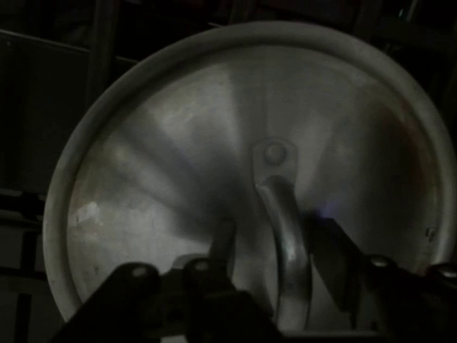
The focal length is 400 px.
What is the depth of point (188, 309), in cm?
11.7
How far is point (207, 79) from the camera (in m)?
0.165
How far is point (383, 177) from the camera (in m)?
0.189
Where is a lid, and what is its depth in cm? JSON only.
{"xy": [258, 82], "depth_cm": 16.7}
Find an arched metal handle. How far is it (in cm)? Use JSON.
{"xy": [273, 152], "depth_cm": 17.2}
